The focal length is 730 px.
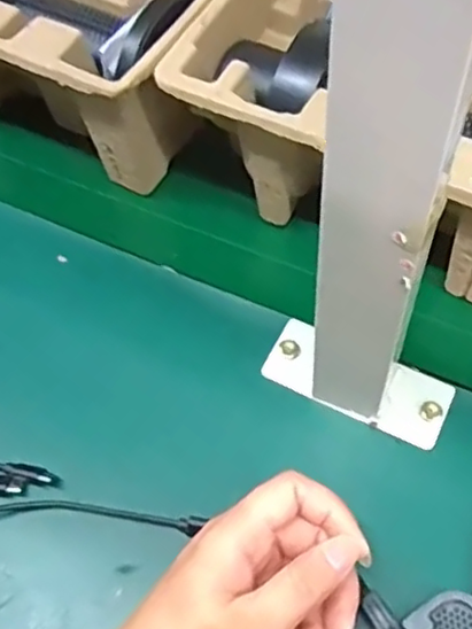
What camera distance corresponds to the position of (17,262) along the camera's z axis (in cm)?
44.9

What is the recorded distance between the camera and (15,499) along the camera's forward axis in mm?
385

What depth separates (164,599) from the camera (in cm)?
29.5

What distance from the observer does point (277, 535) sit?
322mm

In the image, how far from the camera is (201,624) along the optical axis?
0.282m

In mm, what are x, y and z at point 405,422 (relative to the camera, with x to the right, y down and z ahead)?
(90, 56, 383)

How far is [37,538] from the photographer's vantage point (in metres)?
0.375

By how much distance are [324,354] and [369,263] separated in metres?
0.090

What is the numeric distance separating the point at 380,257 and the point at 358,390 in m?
0.117

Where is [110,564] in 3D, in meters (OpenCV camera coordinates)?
(-0.060, 0.119, 0.363)

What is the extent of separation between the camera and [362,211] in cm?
24.8

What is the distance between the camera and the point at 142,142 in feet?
1.431

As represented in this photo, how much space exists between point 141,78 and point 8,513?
236 millimetres

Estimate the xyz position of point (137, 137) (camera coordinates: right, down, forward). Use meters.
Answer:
(-0.058, -0.106, 0.429)

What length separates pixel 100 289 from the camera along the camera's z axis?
446mm
